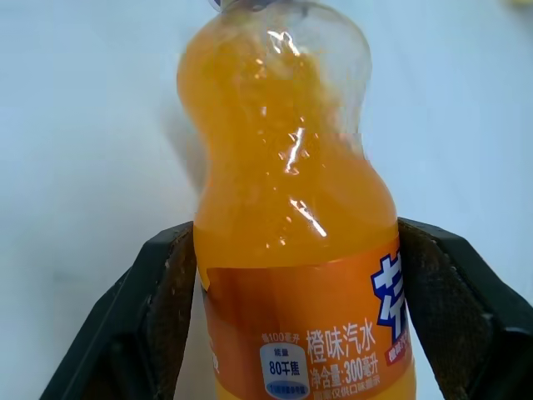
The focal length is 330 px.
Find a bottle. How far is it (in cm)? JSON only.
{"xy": [296, 224], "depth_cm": 7.5}
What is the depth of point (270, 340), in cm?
7.3
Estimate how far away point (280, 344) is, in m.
0.07
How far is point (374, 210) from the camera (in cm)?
8.1
